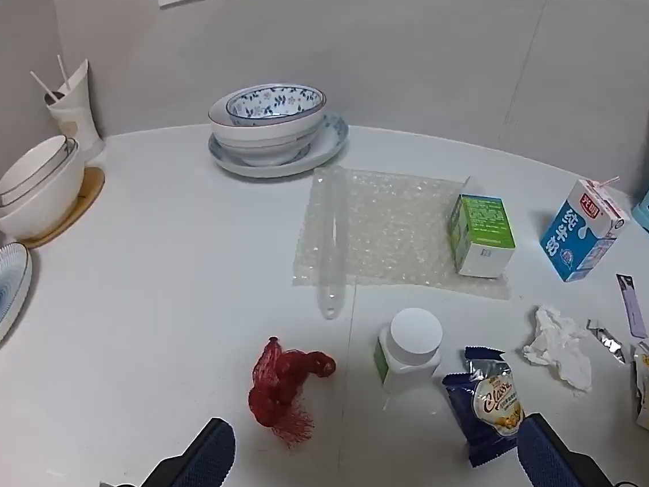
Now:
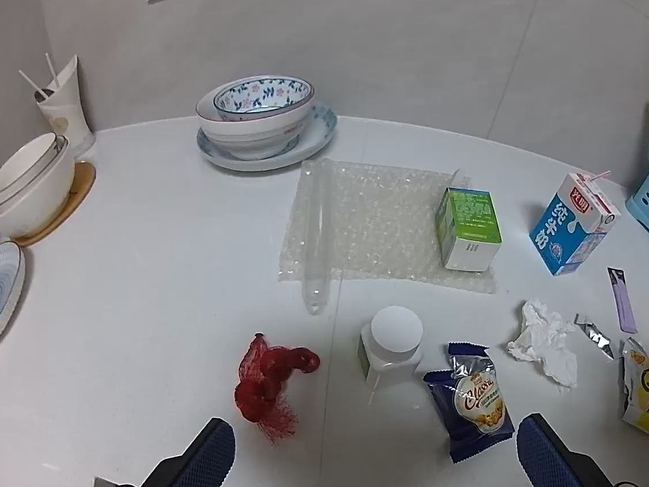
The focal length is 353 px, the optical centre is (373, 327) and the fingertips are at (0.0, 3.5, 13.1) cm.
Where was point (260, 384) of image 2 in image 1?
[274, 388]
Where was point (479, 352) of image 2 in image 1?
[495, 356]
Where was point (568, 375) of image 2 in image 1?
[582, 378]
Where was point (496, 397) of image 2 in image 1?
[514, 400]
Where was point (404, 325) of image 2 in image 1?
[423, 327]
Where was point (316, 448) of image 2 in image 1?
[333, 452]
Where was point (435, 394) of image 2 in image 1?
[453, 398]
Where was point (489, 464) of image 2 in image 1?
[507, 468]
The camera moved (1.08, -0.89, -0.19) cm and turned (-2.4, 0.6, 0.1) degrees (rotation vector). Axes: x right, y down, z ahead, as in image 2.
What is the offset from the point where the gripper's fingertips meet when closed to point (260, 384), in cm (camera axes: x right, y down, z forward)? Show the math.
Same point in image 1: (274, 388)
Lens distortion: too large to triangulate
Estimated depth ≈ 25.9 cm
Right of the camera ≈ -8.7 cm
Down from the camera ≈ 4.4 cm
Offset = (right, down, depth) − fingertips = (-8.7, 4.4, 25.9) − (0.0, 3.5, 13.1) = (-8.7, 0.9, 12.8) cm
Between the fingers? no
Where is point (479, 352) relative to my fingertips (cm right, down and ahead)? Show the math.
Same point in image 1: (495, 356)
Lens distortion: too large to triangulate
Estimated depth ≈ 30.3 cm
Right of the camera ≈ 9.4 cm
Down from the camera ≈ 2.2 cm
Offset = (right, down, depth) − fingertips = (9.4, 2.2, 30.3) − (0.0, 3.5, 13.1) = (9.4, -1.3, 17.2) cm
Between the fingers? no
